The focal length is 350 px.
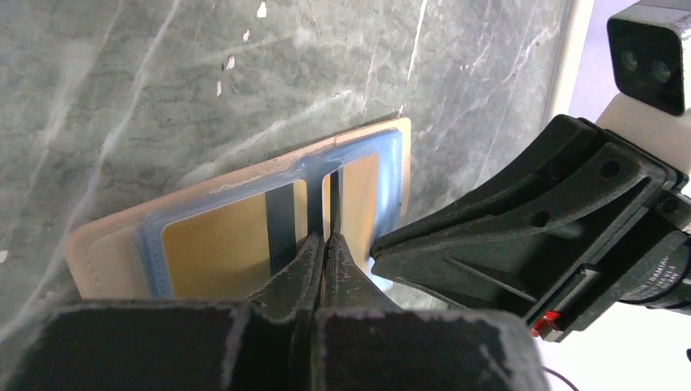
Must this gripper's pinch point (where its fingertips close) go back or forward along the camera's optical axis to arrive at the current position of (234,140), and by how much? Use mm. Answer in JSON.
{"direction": "back", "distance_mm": 32}

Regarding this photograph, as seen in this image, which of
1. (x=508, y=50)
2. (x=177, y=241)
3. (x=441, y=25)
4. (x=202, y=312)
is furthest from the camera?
(x=508, y=50)

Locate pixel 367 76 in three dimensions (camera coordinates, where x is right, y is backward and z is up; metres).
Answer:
(0.011, -0.165, 0.057)

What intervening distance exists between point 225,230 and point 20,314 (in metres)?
0.05

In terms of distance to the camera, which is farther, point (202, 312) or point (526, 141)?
point (526, 141)

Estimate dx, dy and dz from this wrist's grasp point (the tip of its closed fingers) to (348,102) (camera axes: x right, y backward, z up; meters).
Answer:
(0.008, -0.010, 0.061)

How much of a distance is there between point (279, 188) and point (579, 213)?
0.12 metres

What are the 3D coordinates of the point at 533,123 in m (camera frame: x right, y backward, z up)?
(0.255, -0.473, 0.100)

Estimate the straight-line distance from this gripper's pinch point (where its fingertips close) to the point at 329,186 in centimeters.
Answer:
2.2

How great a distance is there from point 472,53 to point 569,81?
1.059ft

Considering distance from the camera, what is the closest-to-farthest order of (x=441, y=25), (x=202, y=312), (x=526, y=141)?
(x=202, y=312)
(x=441, y=25)
(x=526, y=141)

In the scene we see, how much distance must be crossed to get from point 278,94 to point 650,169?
0.14 m

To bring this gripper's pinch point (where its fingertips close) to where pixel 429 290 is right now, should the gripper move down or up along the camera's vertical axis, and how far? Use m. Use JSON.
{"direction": "down", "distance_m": 0.030}

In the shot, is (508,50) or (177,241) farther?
(508,50)

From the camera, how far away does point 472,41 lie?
249 millimetres

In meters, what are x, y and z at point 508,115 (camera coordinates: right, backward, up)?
(0.171, -0.366, 0.086)

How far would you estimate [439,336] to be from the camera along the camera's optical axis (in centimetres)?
3.2

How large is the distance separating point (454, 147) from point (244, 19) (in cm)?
19.8

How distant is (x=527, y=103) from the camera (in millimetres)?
419

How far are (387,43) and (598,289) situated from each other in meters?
0.15

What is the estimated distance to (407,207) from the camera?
0.23m

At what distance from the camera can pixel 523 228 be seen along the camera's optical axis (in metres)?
0.15

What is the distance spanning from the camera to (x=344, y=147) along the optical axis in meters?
0.16

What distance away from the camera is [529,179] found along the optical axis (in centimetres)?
17.1

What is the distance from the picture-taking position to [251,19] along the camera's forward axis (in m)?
0.11

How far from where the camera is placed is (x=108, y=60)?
85 mm

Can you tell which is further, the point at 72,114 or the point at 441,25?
the point at 441,25
